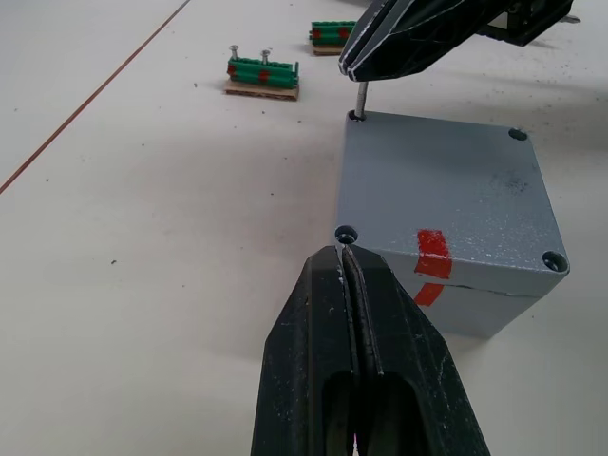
> Compute the depth of the flat grey plastic lid seen at (446,195) in camera coordinates. In mm, please.
Approximately 131 mm.
> Estimate the distance that separates the small metal screw seen at (361,98) and the small square grey plastic box seen at (475,299). In mm, please.
Around 88 mm, point to point.
> how far between the flat grey plastic lid seen at (446,195) and the surface at (218,318)
In mm, please.
Estimated: 102 mm.
> Depth to the small square grey plastic box seen at (475,299), please. In mm, please.
133 mm from the camera.
> Which one is more in the foreground, the surface at (427,307) or the surface at (290,97)?
It's the surface at (427,307).
> Tell me: the surface at (130,245) or the small metal screw seen at (361,98), which is nearer the camera?
I'd say the small metal screw seen at (361,98).
> distance from camera to the surface at (294,204)? In mm, please.
194 mm from the camera.
> What's nearer the camera in this picture, the surface at (402,304) or the surface at (509,164)?
I'd say the surface at (402,304).
